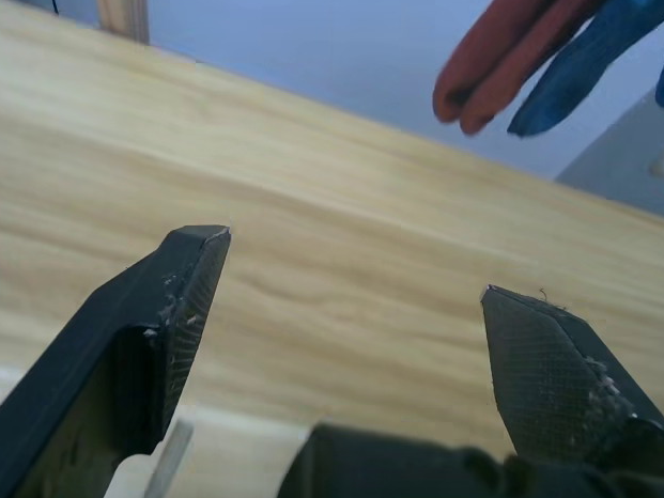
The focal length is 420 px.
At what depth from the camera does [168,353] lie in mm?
63

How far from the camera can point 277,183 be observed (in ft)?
1.008

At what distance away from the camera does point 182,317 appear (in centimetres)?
6.6

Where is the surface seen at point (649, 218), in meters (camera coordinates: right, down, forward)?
(0.281, -0.027, 0.368)

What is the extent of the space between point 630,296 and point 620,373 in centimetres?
30.4

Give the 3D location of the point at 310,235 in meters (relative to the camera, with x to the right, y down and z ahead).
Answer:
(-0.015, -0.009, 0.298)

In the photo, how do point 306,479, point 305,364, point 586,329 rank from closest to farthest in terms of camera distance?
point 306,479, point 586,329, point 305,364

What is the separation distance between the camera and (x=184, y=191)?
0.254 m

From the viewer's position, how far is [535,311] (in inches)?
3.27

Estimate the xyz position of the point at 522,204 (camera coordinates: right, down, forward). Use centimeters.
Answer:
(16.1, -3.7, 35.5)

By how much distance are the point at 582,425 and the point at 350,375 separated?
0.188 m

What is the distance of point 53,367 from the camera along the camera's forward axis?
57 millimetres

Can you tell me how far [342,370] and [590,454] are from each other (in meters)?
0.190

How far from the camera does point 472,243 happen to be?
0.321 meters

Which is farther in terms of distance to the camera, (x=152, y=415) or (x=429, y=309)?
(x=429, y=309)

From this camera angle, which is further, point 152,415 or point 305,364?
point 305,364

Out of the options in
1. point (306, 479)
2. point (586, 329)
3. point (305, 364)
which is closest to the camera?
point (306, 479)

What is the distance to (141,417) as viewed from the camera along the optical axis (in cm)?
6.7

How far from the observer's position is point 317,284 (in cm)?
27.7

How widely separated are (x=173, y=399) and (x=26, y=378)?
0.073 feet

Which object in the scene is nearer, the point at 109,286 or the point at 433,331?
the point at 109,286

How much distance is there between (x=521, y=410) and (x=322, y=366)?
0.174 m
